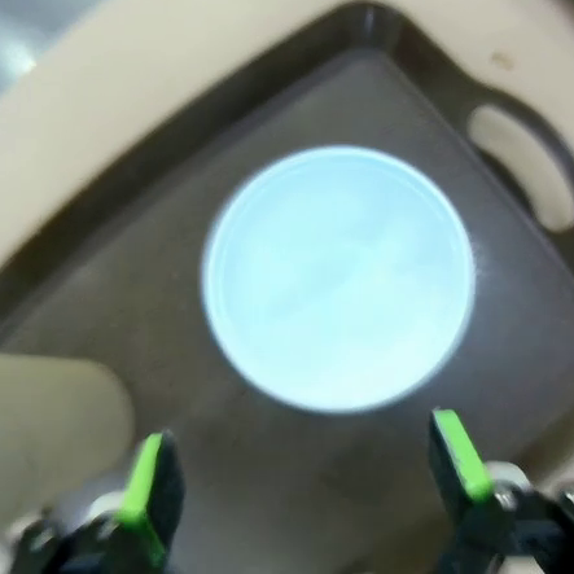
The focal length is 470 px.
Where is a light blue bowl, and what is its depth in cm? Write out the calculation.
Position in the image: (340, 281)
Edge pixels: (227, 354), (451, 204)
Size in the image = sqrt((451 - 227)^2 + (354 - 204)^2) = 270 px
Real size ≈ 11.6 cm
Distance from the camera = focal length * real size / size in the image = 470 * 11.6 / 270 = 20.2 cm
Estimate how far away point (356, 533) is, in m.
0.239
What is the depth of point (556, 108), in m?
0.266
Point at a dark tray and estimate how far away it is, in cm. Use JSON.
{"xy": [310, 489], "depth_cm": 24.1}
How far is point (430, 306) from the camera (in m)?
0.196
